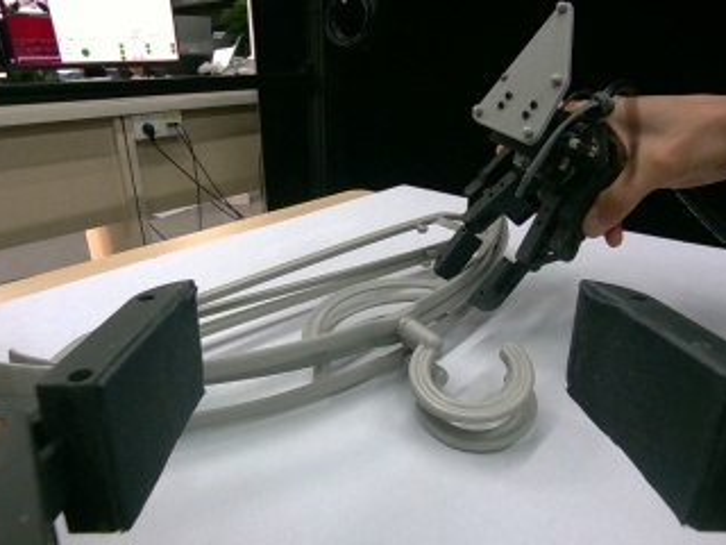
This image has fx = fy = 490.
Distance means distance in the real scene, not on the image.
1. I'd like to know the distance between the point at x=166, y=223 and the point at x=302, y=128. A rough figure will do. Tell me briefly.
Looks like 82 cm.
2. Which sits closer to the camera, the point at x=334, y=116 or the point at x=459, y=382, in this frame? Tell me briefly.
Closer: the point at x=459, y=382
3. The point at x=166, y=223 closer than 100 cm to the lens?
no
